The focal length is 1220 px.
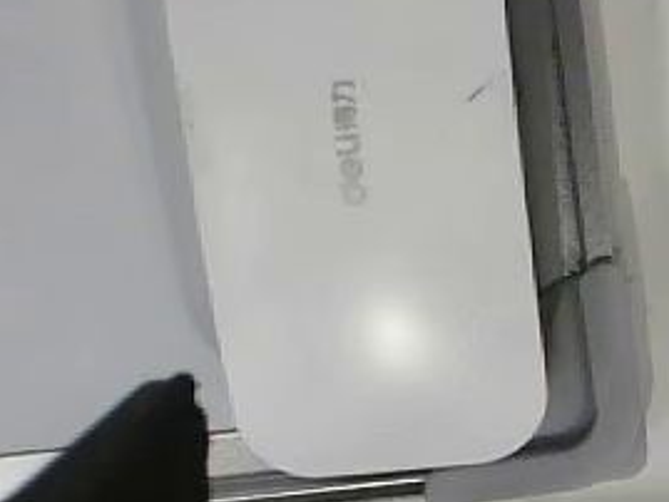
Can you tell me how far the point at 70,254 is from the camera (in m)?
0.278

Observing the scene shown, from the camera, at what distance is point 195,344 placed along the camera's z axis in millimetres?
277

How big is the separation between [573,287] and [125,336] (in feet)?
0.325

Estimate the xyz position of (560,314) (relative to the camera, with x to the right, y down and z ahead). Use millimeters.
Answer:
(47, 14, 254)

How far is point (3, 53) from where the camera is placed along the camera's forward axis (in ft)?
0.888

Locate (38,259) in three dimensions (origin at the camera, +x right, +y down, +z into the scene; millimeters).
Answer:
(-63, 2, 279)

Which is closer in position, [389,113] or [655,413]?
[389,113]

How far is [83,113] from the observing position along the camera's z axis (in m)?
0.270

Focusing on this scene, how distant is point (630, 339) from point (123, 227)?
112mm

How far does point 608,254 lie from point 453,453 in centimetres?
5.2

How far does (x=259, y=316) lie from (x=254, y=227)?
0.057ft

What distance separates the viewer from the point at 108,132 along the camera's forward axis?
10.64 inches

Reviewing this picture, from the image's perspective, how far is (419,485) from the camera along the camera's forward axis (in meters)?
0.269

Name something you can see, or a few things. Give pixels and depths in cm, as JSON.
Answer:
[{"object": "eraser", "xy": [351, 118], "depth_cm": 22.4}]

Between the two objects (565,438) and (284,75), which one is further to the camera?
(565,438)

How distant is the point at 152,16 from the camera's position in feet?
0.864

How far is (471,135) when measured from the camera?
0.724 ft
